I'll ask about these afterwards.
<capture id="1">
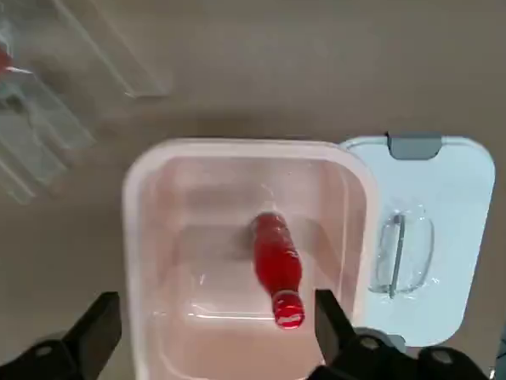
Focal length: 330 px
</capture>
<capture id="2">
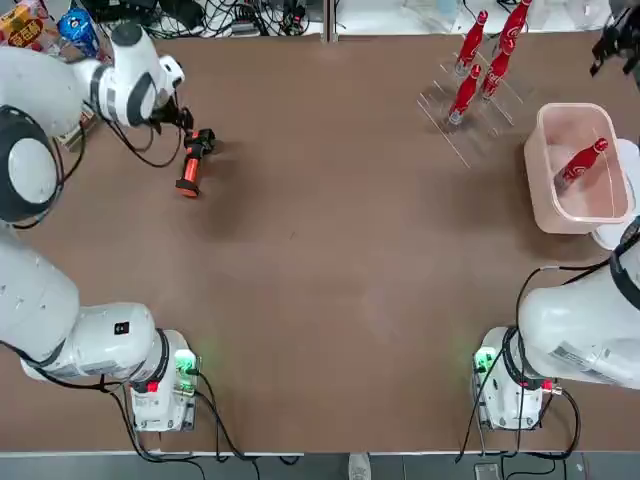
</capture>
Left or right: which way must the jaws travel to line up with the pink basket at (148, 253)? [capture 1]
left
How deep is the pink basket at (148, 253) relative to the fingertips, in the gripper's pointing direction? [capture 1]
184 mm
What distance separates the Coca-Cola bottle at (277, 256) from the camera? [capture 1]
354 mm
